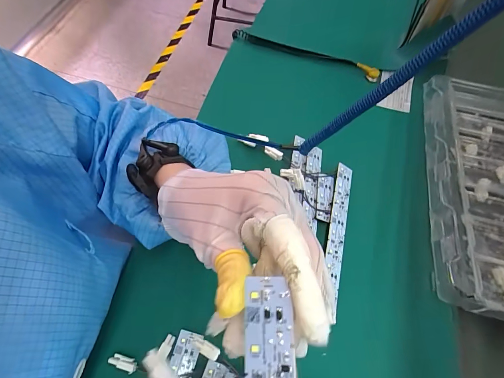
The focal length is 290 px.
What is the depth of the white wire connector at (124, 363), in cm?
28.0
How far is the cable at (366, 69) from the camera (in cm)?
48.5
